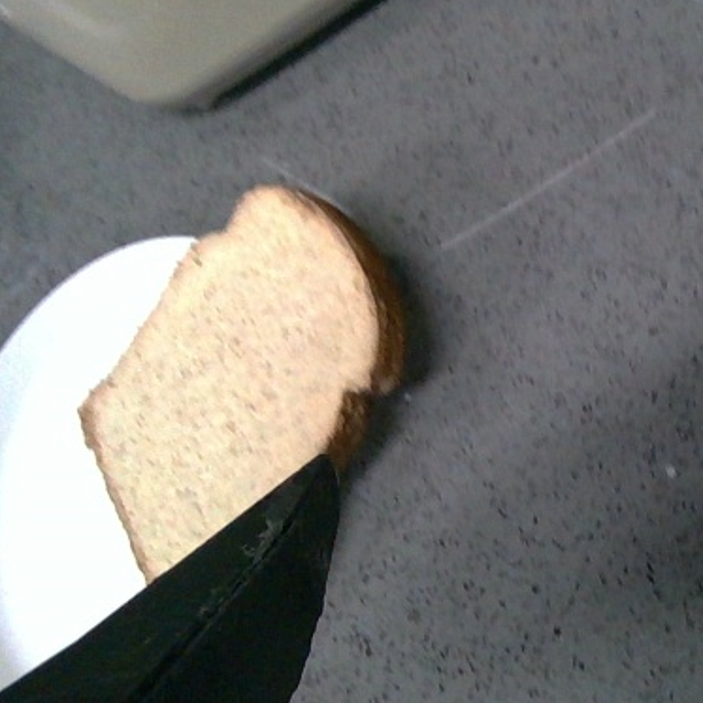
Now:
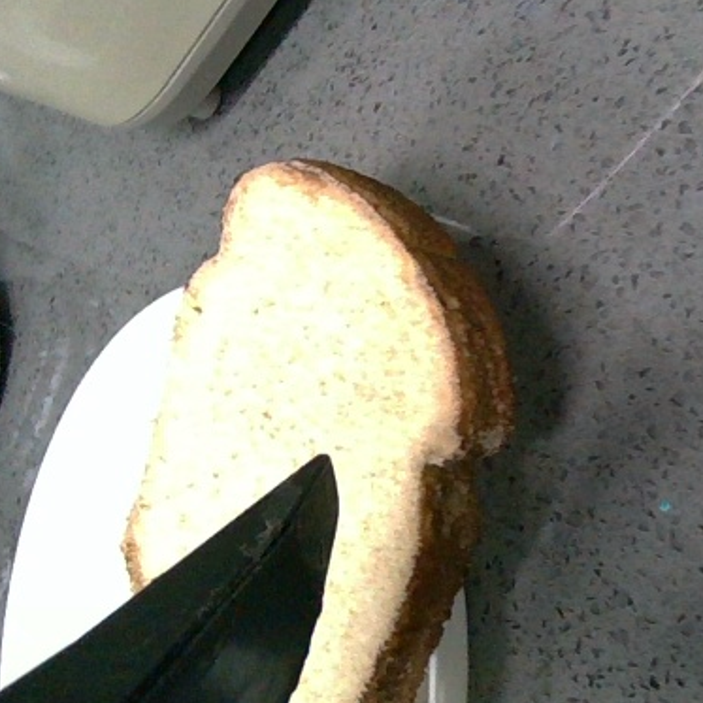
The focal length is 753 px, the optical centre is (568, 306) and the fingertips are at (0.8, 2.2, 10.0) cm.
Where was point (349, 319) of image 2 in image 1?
[312, 297]
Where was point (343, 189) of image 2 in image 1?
[328, 220]
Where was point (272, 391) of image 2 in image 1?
[244, 326]
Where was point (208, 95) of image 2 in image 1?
[212, 94]
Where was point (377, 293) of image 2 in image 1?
[336, 287]
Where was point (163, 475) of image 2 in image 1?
[134, 366]
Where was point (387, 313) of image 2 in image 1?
[339, 300]
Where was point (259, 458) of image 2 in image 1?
[222, 367]
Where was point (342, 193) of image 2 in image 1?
[326, 222]
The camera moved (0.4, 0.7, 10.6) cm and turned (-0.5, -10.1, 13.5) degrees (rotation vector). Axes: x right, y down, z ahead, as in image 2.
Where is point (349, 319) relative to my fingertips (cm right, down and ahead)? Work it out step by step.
In image 1: (312, 297)
Lens distortion: small
Corrected for the turn = (312, 297) rotated by (0.5, 10.1, -13.5) degrees = (456, 333)
Disparity in x = 456 - 349 = 107 px
Pixels from centre = 456 - 568 = -112 px
Depth = (focal length × move right - pixels from centre × move ahead) / disparity = (753 × 0.4 - (-112) × 10.6) / 107 = (301.2 - (-1187.2)) / 107 = 1488.4 / 107 = 13.9 cm
Right of the camera = (x - centre x) × depth / focal length = (349 - 568) × 13.9 / 753 = -4.0 cm
Down from the camera = (y - centre y) × depth / focal length = (319 - 306) × 13.9 / 753 = 0.2 cm
Offset = (right, down, depth) - fingertips = (-4.0, 0.2, 13.9) - (0.8, 2.2, 10.0) = (-4.8, -2.0, 3.9) cm
Is that point where the fingertips would close? no
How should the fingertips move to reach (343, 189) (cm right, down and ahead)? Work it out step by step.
In image 1: (328, 220)
Lens distortion: small
Corrected for the turn = (328, 220) rotated by (0.5, 10.1, -13.5) degrees = (453, 258)
Disparity in x = 453 - 343 = 110 px
Pixels from centre = 453 - 568 = -115 px
Depth = (focal length × move right - pixels from centre × move ahead) / disparity = (753 × 0.4 - (-115) × 10.6) / 110 = (301.2 - (-1219)) / 110 = 1520.2 / 110 = 13.8 cm
Right of the camera = (x - centre x) × depth / focal length = (343 - 568) × 13.8 / 753 = -4.1 cm
Down from the camera = (y - centre y) × depth / focal length = (189 - 306) × 13.8 / 753 = -2.1 cm
Offset = (right, down, depth) - fingertips = (-4.1, -2.1, 13.8) - (0.8, 2.2, 10.0) = (-4.9, -4.3, 3.8) cm
Is that point where the fingertips would close? no
